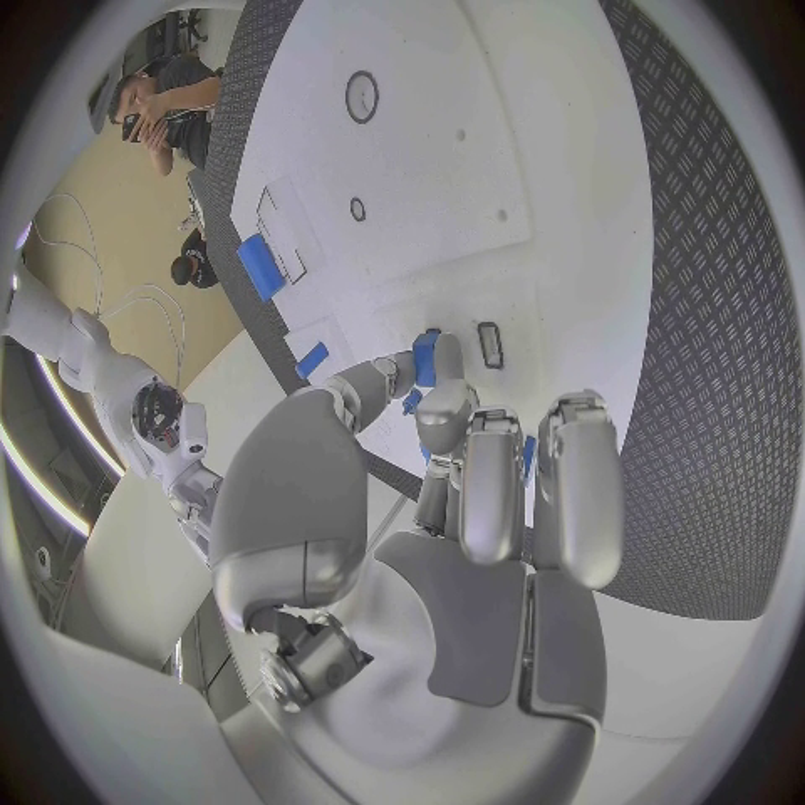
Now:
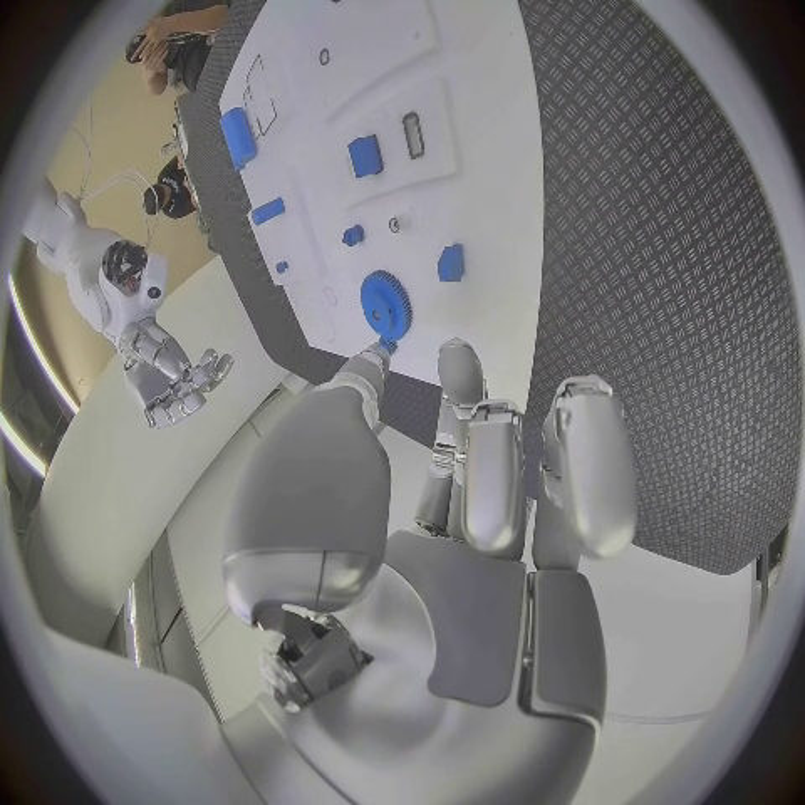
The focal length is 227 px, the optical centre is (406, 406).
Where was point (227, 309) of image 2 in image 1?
[264, 377]
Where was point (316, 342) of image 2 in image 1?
[367, 447]
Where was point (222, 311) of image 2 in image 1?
[259, 379]
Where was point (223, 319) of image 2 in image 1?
[262, 387]
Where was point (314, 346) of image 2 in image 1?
[365, 451]
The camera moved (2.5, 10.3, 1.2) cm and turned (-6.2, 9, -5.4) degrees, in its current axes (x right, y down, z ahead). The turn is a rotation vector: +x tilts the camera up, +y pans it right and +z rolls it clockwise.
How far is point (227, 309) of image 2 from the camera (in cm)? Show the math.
Match in image 1: (264, 377)
Lens distortion: too large to triangulate
Estimated depth ≈ 108.9 cm
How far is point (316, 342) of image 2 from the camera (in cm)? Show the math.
Match in image 1: (367, 447)
Lens distortion: too large to triangulate
Estimated depth ≈ 38.8 cm
